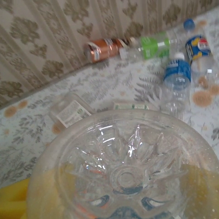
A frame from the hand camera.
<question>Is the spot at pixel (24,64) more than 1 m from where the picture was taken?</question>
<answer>Nope</answer>
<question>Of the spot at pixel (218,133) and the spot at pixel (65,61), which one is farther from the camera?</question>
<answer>The spot at pixel (65,61)</answer>
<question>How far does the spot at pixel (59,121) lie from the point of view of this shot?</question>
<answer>0.420 m</answer>
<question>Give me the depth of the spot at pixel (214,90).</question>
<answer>0.415 m</answer>
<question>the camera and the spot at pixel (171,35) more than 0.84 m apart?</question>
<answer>Nope</answer>
